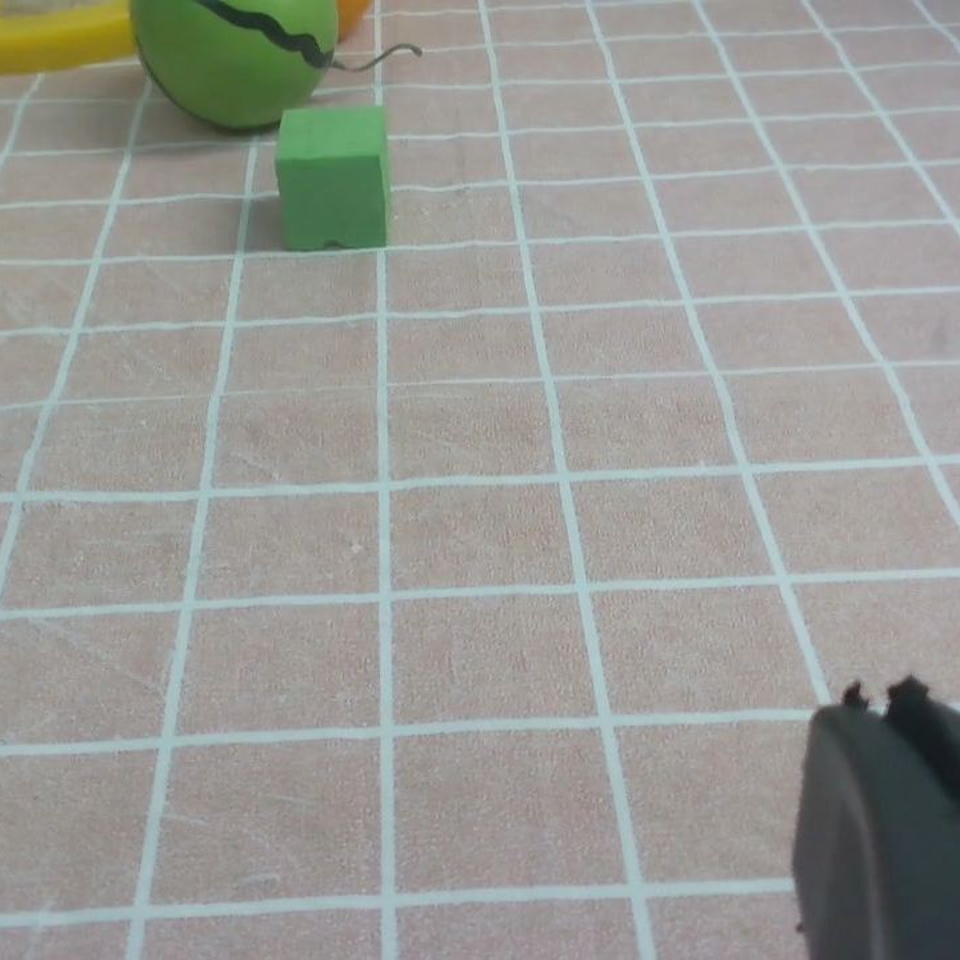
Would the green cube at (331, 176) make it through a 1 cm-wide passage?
Nope

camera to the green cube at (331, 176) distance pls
About 39.0 cm

